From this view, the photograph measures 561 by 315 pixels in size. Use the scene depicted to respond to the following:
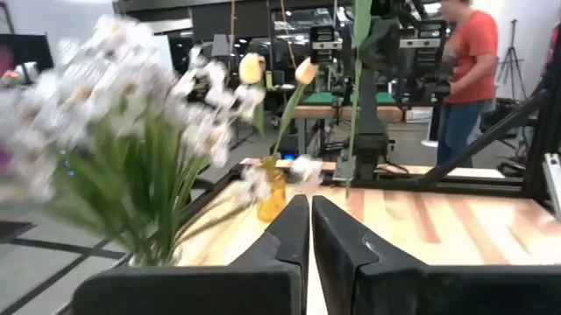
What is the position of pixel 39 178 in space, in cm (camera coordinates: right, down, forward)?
(-15.3, 1.1, 17.6)

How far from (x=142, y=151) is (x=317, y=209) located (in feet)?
0.68

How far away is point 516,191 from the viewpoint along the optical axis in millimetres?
637

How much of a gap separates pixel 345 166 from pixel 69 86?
2.273ft

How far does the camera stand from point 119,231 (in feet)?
0.81

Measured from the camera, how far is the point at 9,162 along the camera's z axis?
0.17m

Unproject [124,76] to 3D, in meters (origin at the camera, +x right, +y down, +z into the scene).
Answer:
(-0.115, -0.061, 0.205)

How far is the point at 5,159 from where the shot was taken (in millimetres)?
172

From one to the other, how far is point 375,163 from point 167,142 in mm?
578

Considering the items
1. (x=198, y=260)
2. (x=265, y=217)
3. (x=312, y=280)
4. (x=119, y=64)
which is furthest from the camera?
(x=265, y=217)

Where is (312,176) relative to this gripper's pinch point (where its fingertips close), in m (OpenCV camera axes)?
(0.017, -0.005, 0.149)

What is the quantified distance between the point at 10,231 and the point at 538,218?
129.03 inches

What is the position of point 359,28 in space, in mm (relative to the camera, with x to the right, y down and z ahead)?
(96, -166, 354)

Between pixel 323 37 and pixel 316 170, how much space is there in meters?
0.25

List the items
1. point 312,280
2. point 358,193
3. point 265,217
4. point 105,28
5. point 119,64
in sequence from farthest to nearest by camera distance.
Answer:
point 358,193 > point 265,217 > point 312,280 > point 105,28 > point 119,64

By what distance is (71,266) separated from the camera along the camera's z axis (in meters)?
1.84

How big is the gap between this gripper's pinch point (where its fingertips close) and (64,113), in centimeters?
17.6

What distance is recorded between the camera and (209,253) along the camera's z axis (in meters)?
0.50

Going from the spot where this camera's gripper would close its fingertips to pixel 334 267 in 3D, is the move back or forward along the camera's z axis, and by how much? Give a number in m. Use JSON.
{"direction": "back", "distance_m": 0.036}

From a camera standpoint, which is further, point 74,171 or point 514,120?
point 514,120

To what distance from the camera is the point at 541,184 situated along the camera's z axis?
0.61m

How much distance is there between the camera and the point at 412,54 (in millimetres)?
379

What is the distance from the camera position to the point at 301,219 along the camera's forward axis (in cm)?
8.3

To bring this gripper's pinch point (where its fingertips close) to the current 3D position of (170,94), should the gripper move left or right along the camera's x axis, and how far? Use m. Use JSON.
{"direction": "left", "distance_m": 0.099}

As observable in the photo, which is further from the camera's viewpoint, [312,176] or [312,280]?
[312,280]

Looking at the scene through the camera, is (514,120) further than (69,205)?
Yes

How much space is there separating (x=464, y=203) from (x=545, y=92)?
271mm
